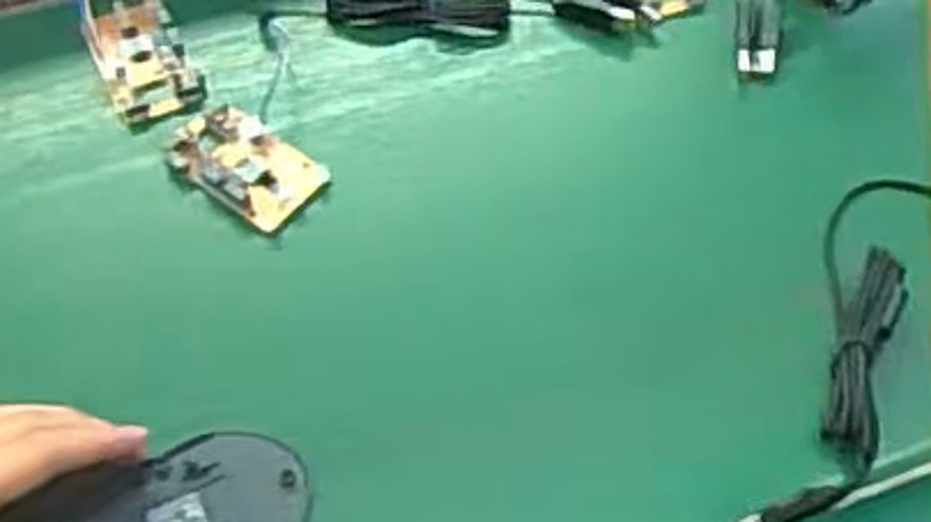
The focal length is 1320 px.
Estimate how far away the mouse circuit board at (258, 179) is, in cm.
67.1
